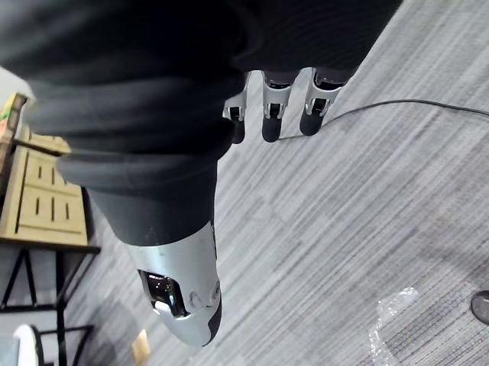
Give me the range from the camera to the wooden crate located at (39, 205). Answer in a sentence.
The picture puts the wooden crate located at (39, 205) at a depth of 145.5 centimeters.
